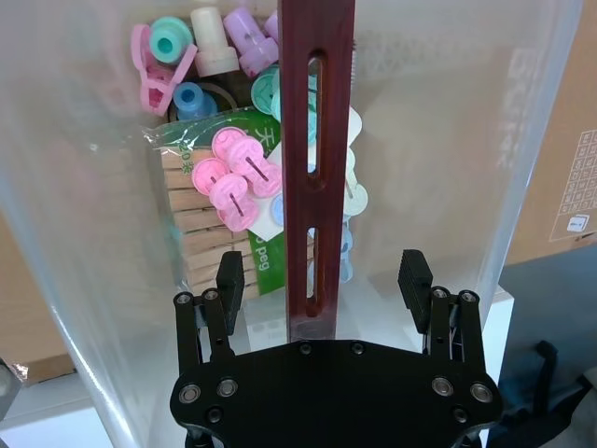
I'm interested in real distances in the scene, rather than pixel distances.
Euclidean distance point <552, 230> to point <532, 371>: 1234mm
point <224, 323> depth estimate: 144mm
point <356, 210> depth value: 267mm
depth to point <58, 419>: 326mm
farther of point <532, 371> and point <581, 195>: Point <532, 371>
